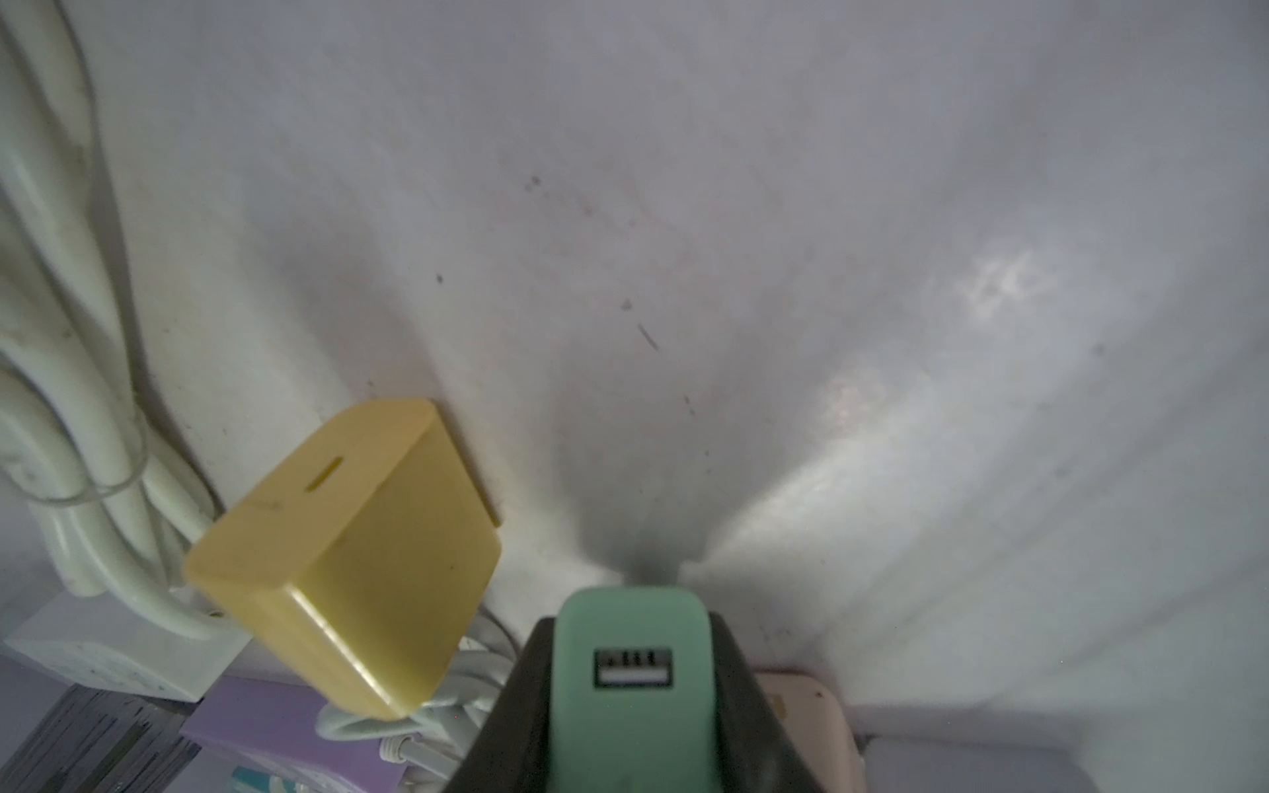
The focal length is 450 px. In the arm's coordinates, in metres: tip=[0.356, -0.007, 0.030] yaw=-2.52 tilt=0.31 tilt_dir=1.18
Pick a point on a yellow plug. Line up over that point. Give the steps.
Yellow plug: at (350, 560)
Where the gripper would land: (650, 562)
Gap right in the image ≈ -0.042 m
Gap up in the image ≈ 0.034 m
Image right, in the arm's axes = (cos(yaw), sin(yaw)) = (cos(-2.52), sin(-2.52)) = (-0.813, -0.582)
Image up, in the arm's axes = (-sin(yaw), cos(yaw)) = (0.582, -0.813)
Move = gap right × image right + gap up × image up = -0.042 × (-0.813, -0.582) + 0.034 × (0.582, -0.813) = (0.054, -0.003) m
Target = tip + move = (0.356, -0.007) + (0.054, -0.003) = (0.410, -0.010) m
Length of the move = √(0.054² + (-0.003)²) = 0.054 m
Lined up to begin with (within 0.02 m)? 0.054 ≥ 0.02, so no
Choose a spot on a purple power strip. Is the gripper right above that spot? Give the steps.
Purple power strip: at (253, 717)
Where the gripper would land: (650, 562)
Gap right in the image ≈ -0.233 m
Gap up in the image ≈ -0.209 m
Image right, in the arm's axes = (cos(yaw), sin(yaw)) = (cos(-2.52), sin(-2.52)) = (-0.813, -0.582)
Image up, in the arm's axes = (-sin(yaw), cos(yaw)) = (0.582, -0.813)
Move = gap right × image right + gap up × image up = -0.233 × (-0.813, -0.582) + (-0.209) × (0.582, -0.813) = (0.068, 0.306) m
Target = tip + move = (0.356, -0.007) + (0.068, 0.306) = (0.424, 0.299) m
Length of the move = √(0.068² + 0.306²) = 0.313 m
Lined up (within 0.02 m)? 0.313 ≥ 0.02, so no
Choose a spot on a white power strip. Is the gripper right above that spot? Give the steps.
White power strip: at (152, 651)
Where the gripper would land: (650, 562)
Gap right in the image ≈ -0.209 m
Gap up in the image ≈ -0.100 m
Image right, in the arm's axes = (cos(yaw), sin(yaw)) = (cos(-2.52), sin(-2.52)) = (-0.813, -0.582)
Image up, in the arm's axes = (-sin(yaw), cos(yaw)) = (0.582, -0.813)
Move = gap right × image right + gap up × image up = -0.209 × (-0.813, -0.582) + (-0.100) × (0.582, -0.813) = (0.112, 0.203) m
Target = tip + move = (0.356, -0.007) + (0.112, 0.203) = (0.468, 0.196) m
Length of the move = √(0.112² + 0.203²) = 0.232 m
Lined up (within 0.02 m)? 0.232 ≥ 0.02, so no
